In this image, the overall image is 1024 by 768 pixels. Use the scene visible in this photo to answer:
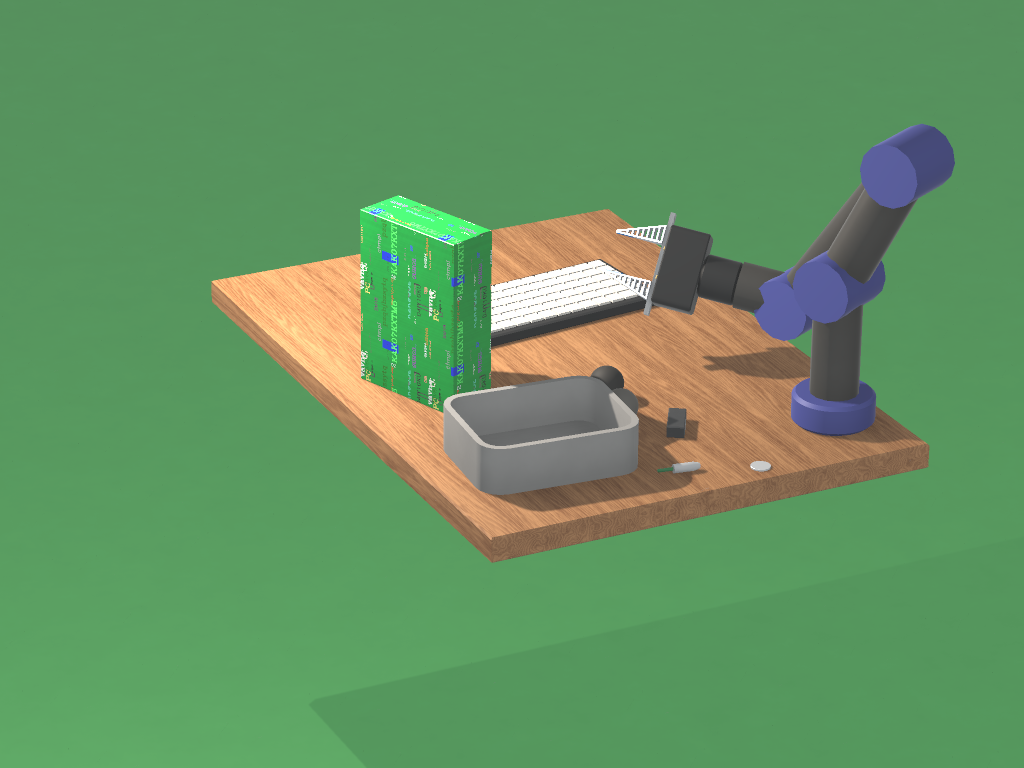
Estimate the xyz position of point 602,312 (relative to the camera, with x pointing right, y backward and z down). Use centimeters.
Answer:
(10.7, -481.6, -8.4)

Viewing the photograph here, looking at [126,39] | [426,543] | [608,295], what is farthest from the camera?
[126,39]

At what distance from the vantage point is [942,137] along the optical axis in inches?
173.11

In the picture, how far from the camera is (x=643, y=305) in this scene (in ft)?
15.901

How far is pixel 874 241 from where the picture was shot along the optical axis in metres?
4.431

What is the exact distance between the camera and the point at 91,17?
7.805 metres

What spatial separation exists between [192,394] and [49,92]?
1.351 metres

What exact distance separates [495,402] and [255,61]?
317.8cm

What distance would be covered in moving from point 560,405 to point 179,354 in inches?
76.04

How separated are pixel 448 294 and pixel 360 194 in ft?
8.215

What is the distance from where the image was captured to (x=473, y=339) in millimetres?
4555

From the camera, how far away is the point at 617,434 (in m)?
4.415

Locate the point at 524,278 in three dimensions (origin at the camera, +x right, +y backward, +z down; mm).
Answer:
(15, -4887, -126)

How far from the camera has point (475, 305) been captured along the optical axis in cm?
454.0

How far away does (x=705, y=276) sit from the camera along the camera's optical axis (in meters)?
4.647

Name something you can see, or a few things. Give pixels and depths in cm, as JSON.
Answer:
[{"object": "box", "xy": [424, 301], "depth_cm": 454.5}, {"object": "plug", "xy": [682, 467], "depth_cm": 444.1}]

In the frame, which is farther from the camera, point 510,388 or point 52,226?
point 52,226

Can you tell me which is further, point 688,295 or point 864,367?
point 864,367
